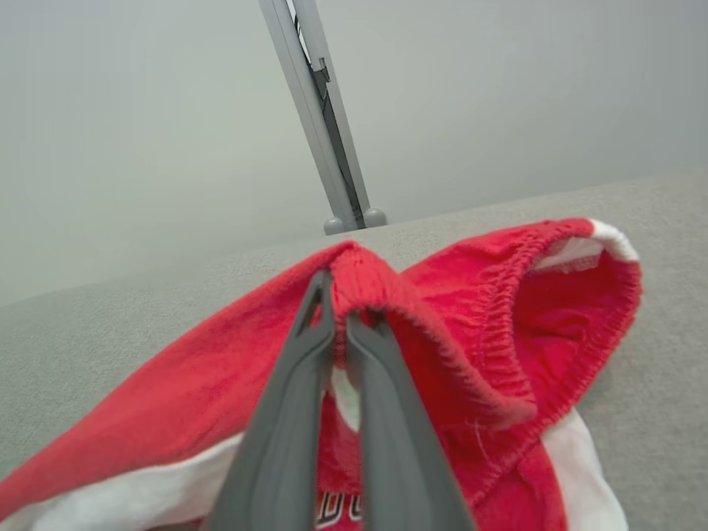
Distance (the surface at (90, 397), the surface at (407, 88)) - 54.2 cm
the surface at (330, 141) camera depth - 61.1 cm
the surface at (206, 150) camera depth - 62.1 cm
straight-line distance the surface at (168, 276) to the surface at (28, 268) - 67.4 cm
the surface at (37, 313) farther than the surface at (90, 397) by - 17.8 cm
